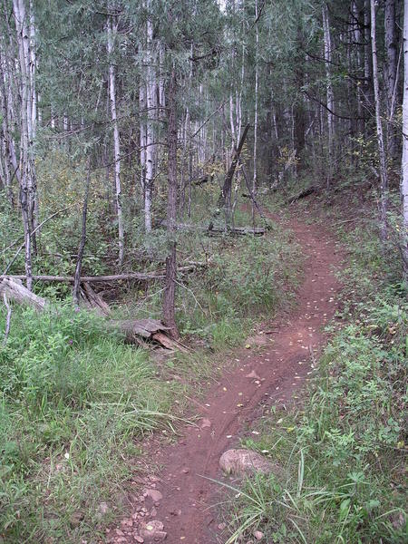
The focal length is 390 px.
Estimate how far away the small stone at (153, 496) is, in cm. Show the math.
Edges: (146, 489), (161, 499)
Actual span ~ 15.8 cm
Span in pixels = sqrt((161 - 146)**2 + (499 - 489)**2) = 18 px
Depth = focal length * actual span / span in pixels = 390 * 15.8 / 18 = 342.3 cm
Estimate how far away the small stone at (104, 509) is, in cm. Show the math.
Edges: (102, 501), (102, 517)
Actual span ~ 12.8 cm
Span in pixels = 517 - 501 = 16 px
Depth = focal length * actual span / span in pixels = 390 * 12.8 / 16 = 312.0 cm
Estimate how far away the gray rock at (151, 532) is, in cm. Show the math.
Edges: (138, 532), (166, 532)
Actual span ~ 21.7 cm
Span in pixels = 166 - 138 = 28 px
Depth = focal length * actual span / span in pixels = 390 * 21.7 / 28 = 302.2 cm
